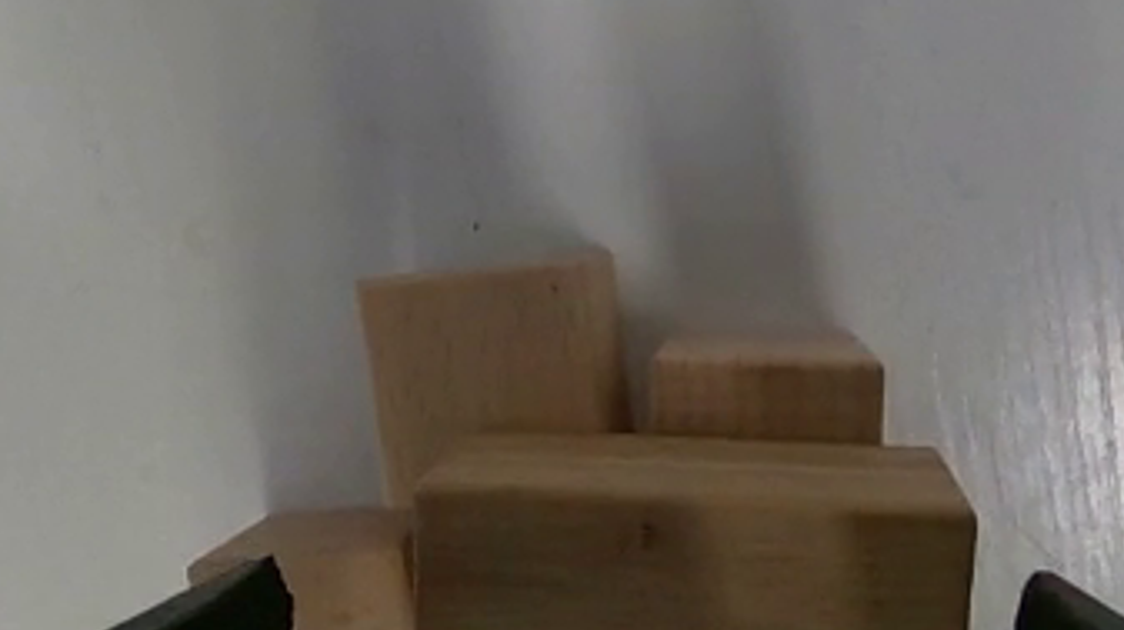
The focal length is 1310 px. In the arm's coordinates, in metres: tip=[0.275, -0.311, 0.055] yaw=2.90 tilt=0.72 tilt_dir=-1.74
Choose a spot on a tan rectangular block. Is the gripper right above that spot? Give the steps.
Tan rectangular block: pixel (511, 348)
Spot straight below the gripper: (643, 596)
Offset right in the image ≈ -0.018 m
Offset up in the image ≈ 0.026 m
Image right, in the arm's axes = (cos(yaw), sin(yaw)) = (cos(2.90), sin(2.90)) = (-0.971, 0.239)
Image up, in the arm's axes = (-sin(yaw), cos(yaw)) = (-0.239, -0.971)
Move = offset right × image right + offset up × image up = -0.018 × (-0.971, 0.239) + 0.026 × (-0.239, -0.971) = (0.011, -0.030) m
Goal = tip + move = (0.275, -0.311) + (0.011, -0.030) = (0.286, -0.341) m
Length of the move = √(0.011² + (-0.030)²) = 0.032 m
Lined up (within 0.02 m)? 0.032 ≥ 0.02, so no
